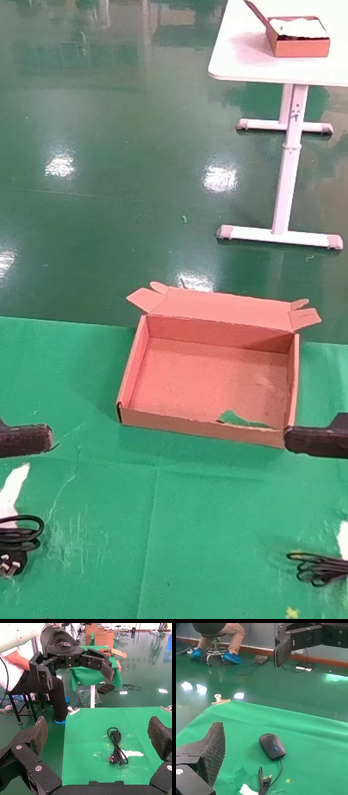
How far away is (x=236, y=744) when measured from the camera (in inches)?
30.84

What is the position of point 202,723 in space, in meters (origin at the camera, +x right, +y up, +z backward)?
(-0.205, -0.051, -0.883)

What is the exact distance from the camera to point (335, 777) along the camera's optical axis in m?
0.653

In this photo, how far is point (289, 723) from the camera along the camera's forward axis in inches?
34.17

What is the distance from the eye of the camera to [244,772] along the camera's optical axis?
0.682 m

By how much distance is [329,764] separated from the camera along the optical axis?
0.693 meters

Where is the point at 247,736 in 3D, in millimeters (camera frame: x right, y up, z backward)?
(-45, -91, -810)

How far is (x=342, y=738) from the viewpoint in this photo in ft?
2.591

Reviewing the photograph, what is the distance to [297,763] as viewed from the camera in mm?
704

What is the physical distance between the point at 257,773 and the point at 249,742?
134 mm

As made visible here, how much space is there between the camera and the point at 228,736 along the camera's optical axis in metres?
0.817

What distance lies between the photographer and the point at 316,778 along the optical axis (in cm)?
65.3

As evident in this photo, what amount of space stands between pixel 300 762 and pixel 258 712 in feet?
0.966

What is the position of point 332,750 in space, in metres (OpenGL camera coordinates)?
(0.220, -0.128, -0.745)
